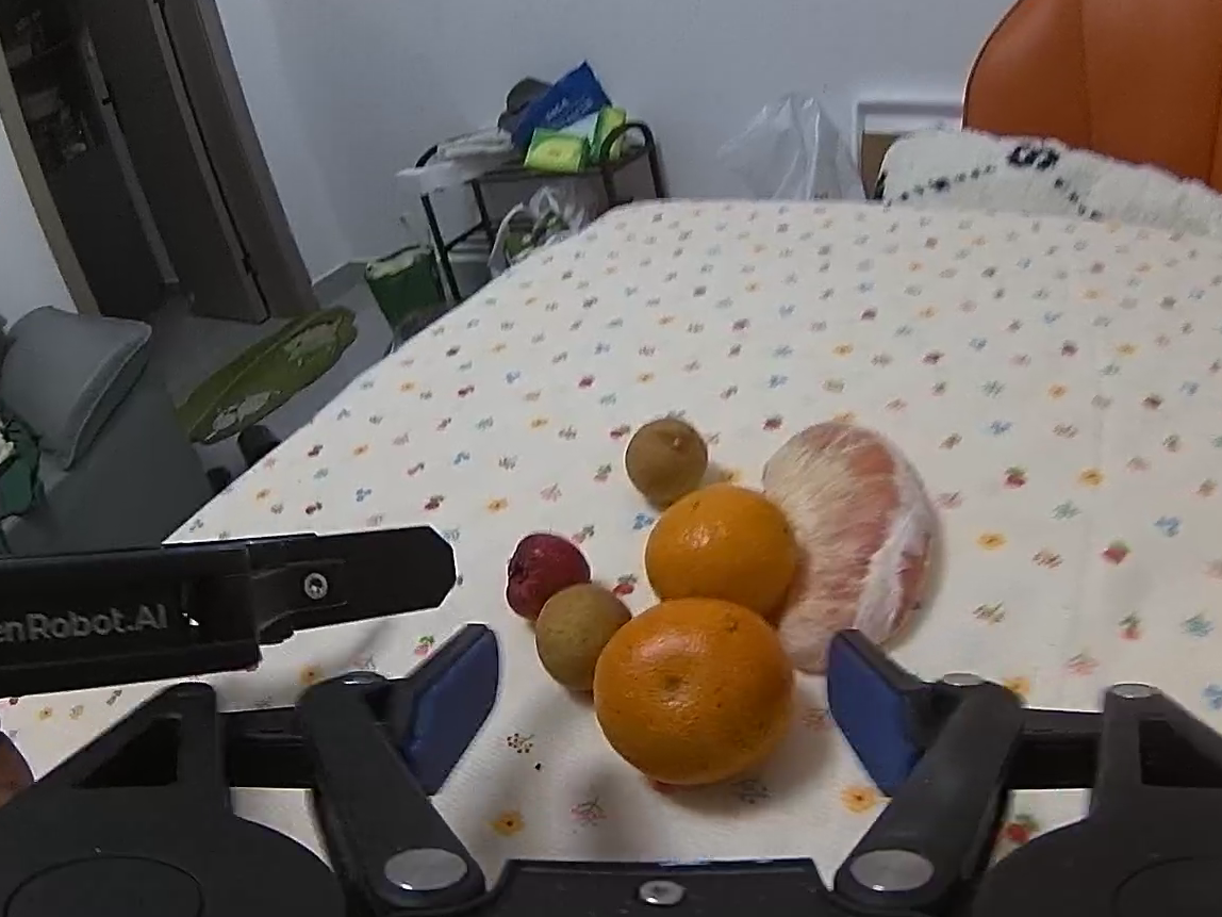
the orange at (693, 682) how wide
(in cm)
4.2

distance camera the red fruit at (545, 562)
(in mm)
214

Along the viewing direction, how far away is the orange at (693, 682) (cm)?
15.7

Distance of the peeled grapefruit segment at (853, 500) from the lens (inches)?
8.4

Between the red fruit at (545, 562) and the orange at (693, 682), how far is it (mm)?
71

